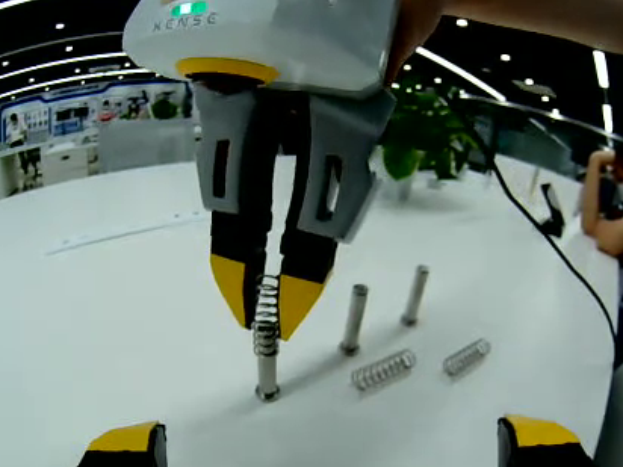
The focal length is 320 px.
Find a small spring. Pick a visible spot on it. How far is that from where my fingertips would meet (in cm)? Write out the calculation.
Where the fingertips would meet: pixel (336, 426), depth ≈ 11.6 cm
Small spring: pixel (265, 328), depth ≈ 17.5 cm
Ahead = object depth - fingertip depth = 17.5 - 11.6 = 5.9 cm
Right of the fingertips ≈ -3.8 cm
Down from the fingertips ≈ -2.9 cm
Distance = √(ahead² + right² + down²) = √(5.9² + (-3.8)² + (-2.9)²) = 7.6 cm
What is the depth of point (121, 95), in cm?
447.9
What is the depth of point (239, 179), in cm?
13.7
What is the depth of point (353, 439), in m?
0.185
